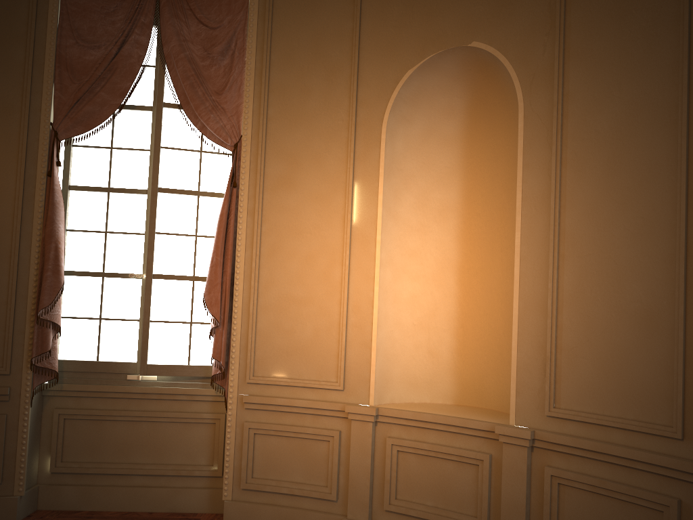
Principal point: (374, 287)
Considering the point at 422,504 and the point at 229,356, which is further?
the point at 229,356

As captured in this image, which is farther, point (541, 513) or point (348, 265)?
point (348, 265)

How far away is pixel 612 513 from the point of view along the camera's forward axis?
2903 mm

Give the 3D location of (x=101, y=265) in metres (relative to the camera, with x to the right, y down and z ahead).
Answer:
(-1.98, -0.16, 4.36)

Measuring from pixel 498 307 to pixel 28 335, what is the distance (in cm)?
314

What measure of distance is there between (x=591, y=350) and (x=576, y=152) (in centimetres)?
104

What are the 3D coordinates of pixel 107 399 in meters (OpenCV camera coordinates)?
(-1.92, 0.81, 4.32)

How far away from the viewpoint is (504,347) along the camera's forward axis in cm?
380

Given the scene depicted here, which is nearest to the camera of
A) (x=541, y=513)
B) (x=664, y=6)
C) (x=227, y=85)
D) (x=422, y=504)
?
(x=664, y=6)

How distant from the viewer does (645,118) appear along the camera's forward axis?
9.52ft

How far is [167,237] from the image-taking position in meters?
4.31

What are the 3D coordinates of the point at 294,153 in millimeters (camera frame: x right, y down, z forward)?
(-547, -925, 4133)

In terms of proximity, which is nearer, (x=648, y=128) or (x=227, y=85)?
(x=648, y=128)

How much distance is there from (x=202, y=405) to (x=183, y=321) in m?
0.63

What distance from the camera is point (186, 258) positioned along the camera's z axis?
14.2ft

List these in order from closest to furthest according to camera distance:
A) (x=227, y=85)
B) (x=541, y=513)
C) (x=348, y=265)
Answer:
(x=541, y=513)
(x=348, y=265)
(x=227, y=85)

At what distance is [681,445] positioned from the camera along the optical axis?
2.66 m

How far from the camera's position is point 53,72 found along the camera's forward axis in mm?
4137

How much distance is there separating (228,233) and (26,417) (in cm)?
182

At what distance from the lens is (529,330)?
3.30m

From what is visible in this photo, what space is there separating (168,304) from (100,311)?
508mm

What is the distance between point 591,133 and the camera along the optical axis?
3118mm

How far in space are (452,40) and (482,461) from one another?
255 cm
